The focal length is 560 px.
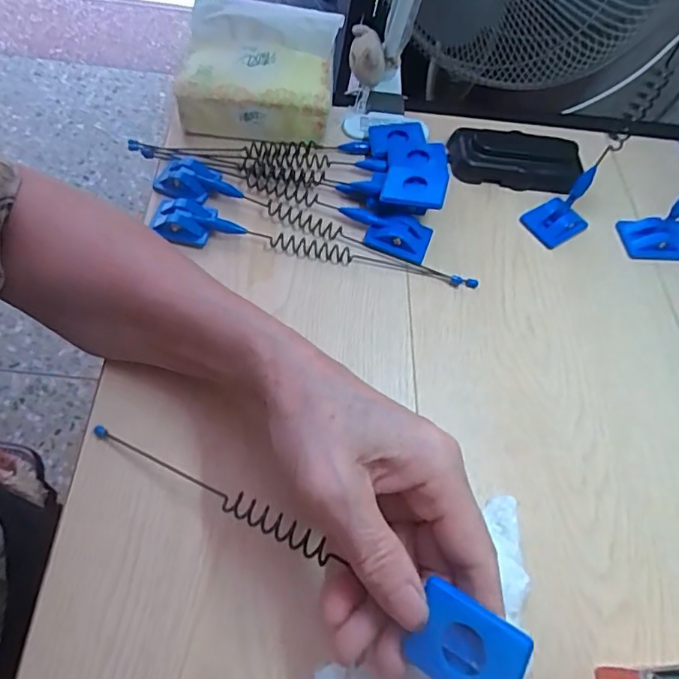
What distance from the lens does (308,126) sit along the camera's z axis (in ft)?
1.380

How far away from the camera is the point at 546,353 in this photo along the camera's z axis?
39.0cm

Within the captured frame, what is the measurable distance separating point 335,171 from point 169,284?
0.194 metres

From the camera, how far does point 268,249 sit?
39.5 centimetres

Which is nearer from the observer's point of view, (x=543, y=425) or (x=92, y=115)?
(x=543, y=425)

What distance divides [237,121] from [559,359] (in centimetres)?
29.4

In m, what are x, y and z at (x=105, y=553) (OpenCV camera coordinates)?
(-0.123, 0.109, 0.300)

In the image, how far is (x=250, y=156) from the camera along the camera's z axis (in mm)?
426

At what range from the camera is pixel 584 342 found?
0.399 m

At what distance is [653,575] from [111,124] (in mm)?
1461

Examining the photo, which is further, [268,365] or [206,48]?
[206,48]

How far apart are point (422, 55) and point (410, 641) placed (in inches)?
27.84

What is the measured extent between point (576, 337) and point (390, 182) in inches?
6.62

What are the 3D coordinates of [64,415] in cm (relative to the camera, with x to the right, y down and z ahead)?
(-51.2, 13.6, 102.8)

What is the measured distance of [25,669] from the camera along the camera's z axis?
27.6 cm

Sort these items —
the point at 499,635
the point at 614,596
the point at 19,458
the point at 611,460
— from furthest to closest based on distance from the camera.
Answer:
the point at 19,458
the point at 611,460
the point at 614,596
the point at 499,635

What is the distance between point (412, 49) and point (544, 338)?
0.520 m

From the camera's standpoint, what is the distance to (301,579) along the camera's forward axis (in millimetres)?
303

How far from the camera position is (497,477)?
1.127 feet

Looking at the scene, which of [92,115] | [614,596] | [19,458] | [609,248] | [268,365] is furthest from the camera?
[92,115]

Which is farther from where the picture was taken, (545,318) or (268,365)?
(545,318)

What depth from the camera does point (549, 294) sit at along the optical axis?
417 mm

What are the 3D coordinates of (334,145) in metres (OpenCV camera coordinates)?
(-0.005, -0.162, 0.448)
